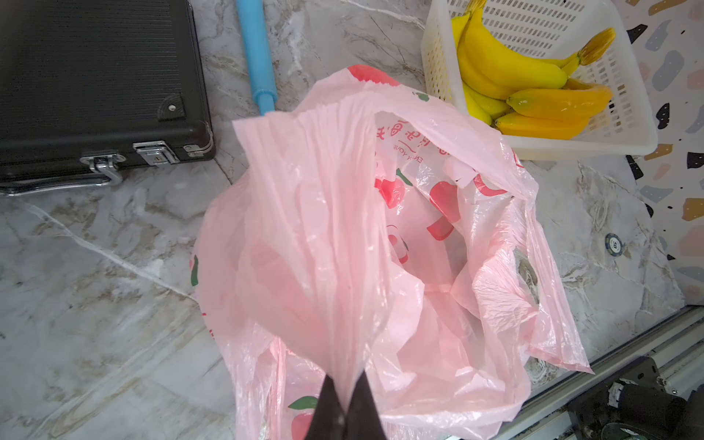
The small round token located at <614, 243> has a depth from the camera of 45.6 cm.
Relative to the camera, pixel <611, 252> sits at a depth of 44.9 cm.
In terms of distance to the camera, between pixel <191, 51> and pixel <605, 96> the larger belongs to pixel <605, 96>.
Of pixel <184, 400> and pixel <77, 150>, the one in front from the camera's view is pixel <77, 150>.
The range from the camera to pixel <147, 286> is 26.1 cm.
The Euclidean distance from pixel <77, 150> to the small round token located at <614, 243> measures 77.5 cm.
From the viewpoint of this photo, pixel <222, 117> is 31.1 cm away.
